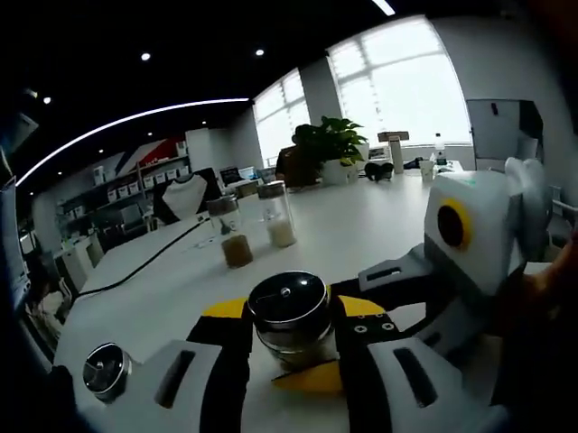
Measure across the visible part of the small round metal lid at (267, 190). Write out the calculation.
True size ≈ 5.1 cm
Edge pixels: (257, 193), (284, 187)
Size in the image = sqrt((284 - 257)^2 + (193 - 187)^2) = 28 px
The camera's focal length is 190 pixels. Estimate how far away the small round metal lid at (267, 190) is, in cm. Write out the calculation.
Depth = focal length * true size / size in the image = 190 * 5.1 / 28 = 34.6 cm
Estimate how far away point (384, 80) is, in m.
1.794
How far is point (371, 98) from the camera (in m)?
2.047
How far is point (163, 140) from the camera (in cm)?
394.7
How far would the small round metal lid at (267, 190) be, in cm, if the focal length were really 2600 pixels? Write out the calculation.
Depth = focal length * true size / size in the image = 2600 * 5.1 / 28 = 473.6 cm
